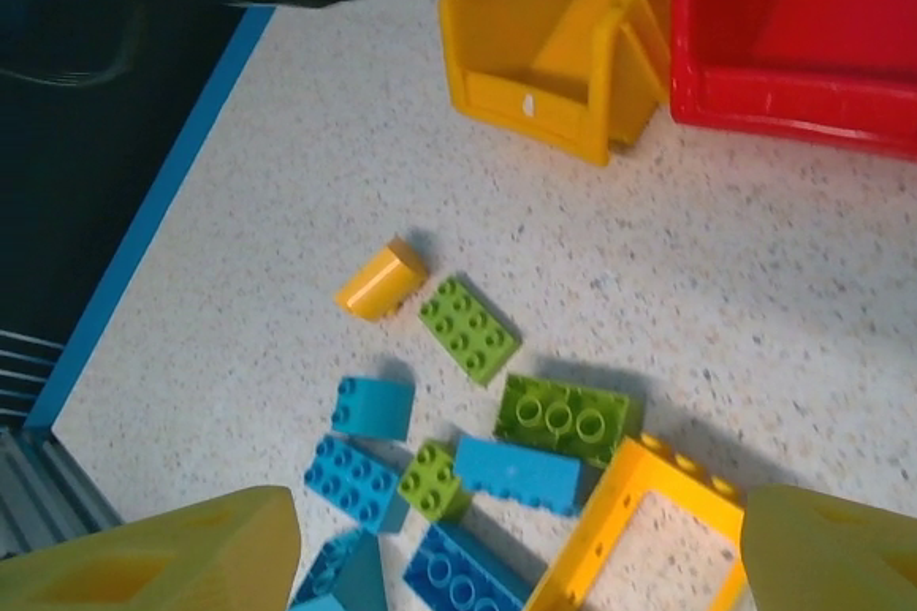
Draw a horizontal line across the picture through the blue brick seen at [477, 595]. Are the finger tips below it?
No
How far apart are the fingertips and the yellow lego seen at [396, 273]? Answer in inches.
Roughly 10.9 in
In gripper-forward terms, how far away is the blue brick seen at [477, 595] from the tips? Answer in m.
Roughly 0.117 m
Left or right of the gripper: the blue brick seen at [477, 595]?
Left
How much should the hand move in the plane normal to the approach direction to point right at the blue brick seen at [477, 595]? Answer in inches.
Left by 0.6 in / down by 6.8 in
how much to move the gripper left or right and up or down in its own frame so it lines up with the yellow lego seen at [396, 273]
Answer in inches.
Left by 2.7 in / down by 3.1 in
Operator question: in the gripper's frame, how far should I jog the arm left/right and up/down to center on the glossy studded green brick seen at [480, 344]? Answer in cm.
Left by 1.8 cm / down by 10.3 cm
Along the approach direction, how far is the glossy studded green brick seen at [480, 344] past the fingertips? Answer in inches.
Roughly 8.6 in
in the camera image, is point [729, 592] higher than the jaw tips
No
